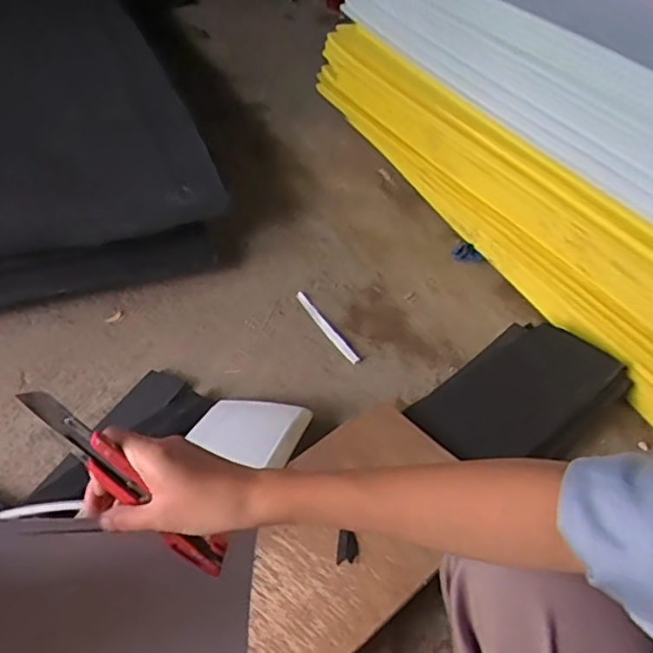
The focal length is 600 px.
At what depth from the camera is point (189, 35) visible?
6.831 feet

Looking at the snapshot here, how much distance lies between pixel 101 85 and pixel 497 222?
0.933 meters

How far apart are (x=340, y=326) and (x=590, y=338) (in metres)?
0.431

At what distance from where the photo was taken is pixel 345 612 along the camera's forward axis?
66.6 centimetres

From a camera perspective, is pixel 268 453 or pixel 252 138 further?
pixel 252 138

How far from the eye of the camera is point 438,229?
1.337 metres

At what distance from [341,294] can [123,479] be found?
77.9cm

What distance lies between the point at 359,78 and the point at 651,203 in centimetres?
77.6

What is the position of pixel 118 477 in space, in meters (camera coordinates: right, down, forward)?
(-0.137, 0.100, 0.397)

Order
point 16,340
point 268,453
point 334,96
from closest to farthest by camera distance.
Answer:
point 268,453 → point 16,340 → point 334,96

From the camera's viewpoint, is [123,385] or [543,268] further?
[543,268]

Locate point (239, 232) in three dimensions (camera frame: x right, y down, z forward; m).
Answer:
(-0.180, -0.194, 1.246)

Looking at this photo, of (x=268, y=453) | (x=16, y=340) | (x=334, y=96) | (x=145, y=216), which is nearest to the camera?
(x=268, y=453)

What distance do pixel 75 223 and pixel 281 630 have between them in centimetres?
82.2

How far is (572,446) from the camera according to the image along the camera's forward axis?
0.973m

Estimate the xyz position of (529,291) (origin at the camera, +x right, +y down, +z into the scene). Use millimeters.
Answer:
(382, -66, 1134)

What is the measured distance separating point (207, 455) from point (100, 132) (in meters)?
0.976

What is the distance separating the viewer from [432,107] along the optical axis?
1251 mm

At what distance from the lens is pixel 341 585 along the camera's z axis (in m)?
0.688

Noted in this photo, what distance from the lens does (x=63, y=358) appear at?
1.009m

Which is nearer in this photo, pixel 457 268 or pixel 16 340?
pixel 16 340

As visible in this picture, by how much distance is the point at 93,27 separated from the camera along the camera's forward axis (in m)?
1.717

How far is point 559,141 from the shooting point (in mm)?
1063
